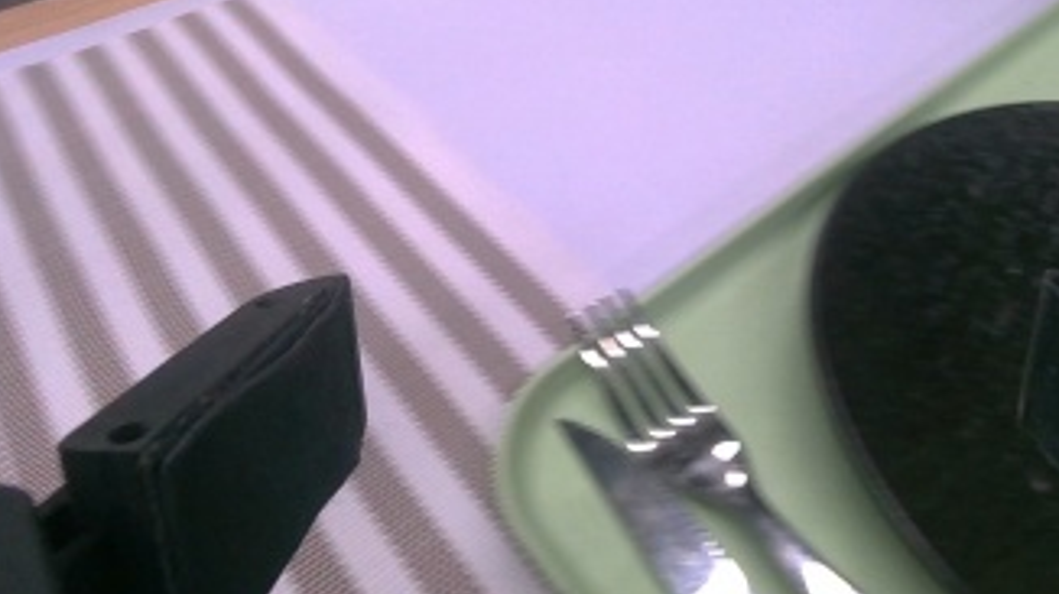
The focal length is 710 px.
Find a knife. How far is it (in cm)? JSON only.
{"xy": [700, 576], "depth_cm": 16.4}
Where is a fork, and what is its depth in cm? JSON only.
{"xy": [680, 439], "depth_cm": 18.7}
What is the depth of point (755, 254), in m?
0.23
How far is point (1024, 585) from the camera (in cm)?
15.4
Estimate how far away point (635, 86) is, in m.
0.30
